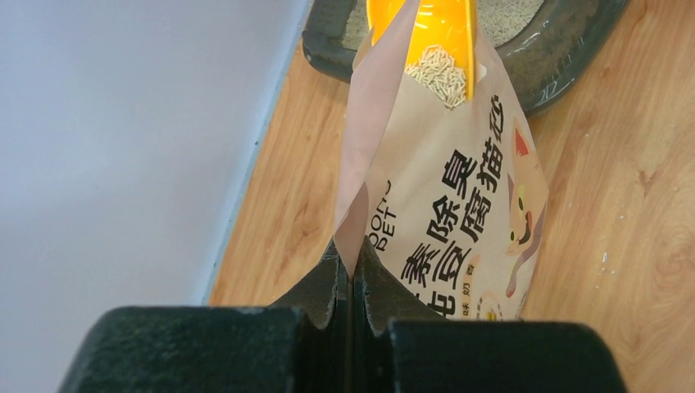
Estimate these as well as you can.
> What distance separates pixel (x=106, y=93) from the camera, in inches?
about 17.3 inches
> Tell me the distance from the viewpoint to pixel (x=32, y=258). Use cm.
about 42.8 centimeters
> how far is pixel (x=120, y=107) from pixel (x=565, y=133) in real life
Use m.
about 0.525 meters
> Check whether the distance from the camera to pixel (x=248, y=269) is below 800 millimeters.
yes
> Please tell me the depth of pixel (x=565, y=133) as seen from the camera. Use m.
about 0.346 meters
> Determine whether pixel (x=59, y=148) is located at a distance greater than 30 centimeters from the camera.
yes
